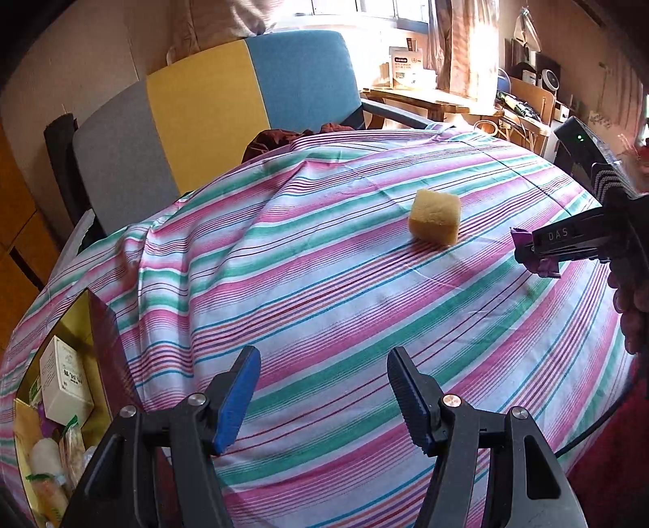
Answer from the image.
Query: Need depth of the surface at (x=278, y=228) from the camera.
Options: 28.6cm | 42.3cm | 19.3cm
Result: 28.6cm
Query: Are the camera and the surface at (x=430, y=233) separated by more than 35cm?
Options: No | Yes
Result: No
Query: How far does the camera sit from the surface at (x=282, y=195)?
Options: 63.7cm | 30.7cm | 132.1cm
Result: 30.7cm
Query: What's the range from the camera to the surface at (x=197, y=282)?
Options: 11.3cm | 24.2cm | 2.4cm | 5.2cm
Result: 24.2cm
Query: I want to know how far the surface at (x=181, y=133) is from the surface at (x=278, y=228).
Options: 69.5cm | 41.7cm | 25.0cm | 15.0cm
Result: 69.5cm
